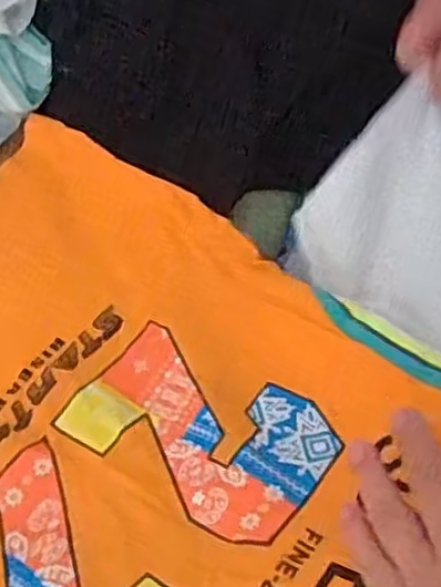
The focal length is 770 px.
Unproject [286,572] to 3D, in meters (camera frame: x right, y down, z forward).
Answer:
(0.031, 0.130, 0.364)

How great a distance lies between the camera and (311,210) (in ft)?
1.60

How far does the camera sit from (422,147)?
44.2 centimetres

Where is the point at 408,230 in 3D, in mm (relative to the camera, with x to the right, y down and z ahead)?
(109, -37, 449)

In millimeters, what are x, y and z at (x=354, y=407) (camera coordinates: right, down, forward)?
(73, 62, 422)

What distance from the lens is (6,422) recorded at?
0.47 m

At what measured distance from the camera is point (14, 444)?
1.498ft

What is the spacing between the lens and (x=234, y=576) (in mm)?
367

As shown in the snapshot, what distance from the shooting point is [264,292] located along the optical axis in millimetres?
470

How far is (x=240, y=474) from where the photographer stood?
0.41 metres

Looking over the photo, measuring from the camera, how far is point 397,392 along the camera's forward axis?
1.347 ft

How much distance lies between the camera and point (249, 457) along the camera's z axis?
0.42 metres
